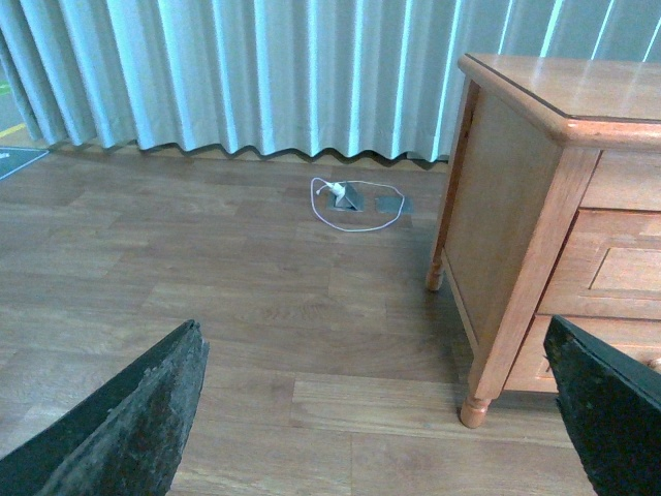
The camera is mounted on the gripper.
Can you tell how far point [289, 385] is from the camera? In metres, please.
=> around 0.747m
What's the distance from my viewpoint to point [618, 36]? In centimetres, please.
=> around 125.2cm
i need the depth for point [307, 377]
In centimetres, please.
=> around 76.4cm
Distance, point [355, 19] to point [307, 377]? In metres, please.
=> around 1.123m
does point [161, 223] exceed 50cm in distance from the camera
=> yep
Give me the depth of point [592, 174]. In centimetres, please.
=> around 40.8cm
